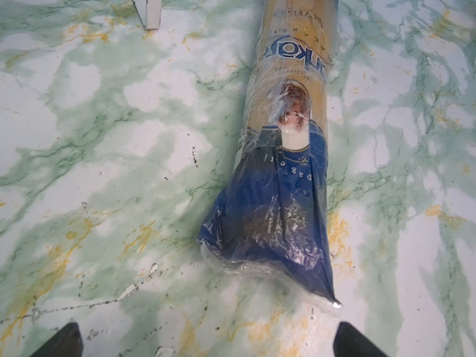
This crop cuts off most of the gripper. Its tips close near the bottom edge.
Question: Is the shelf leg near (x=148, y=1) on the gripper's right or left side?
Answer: Left.

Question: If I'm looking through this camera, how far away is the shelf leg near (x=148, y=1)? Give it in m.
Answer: Around 0.189 meters.

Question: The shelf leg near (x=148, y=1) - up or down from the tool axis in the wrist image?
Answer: Up.

